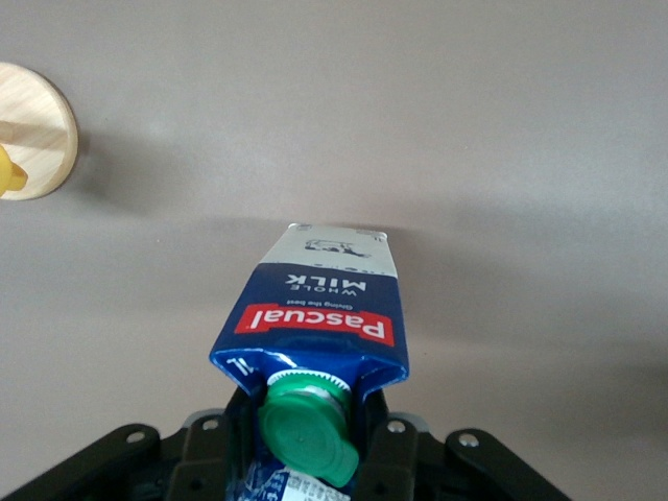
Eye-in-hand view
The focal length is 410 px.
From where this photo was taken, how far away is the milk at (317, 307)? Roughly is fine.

16 cm

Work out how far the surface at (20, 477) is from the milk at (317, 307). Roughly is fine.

53 cm

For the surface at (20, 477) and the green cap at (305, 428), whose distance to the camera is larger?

The surface at (20, 477)

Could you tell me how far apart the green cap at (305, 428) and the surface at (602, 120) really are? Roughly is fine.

43 cm

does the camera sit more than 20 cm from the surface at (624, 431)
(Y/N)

Y

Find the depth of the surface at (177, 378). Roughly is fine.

44 cm

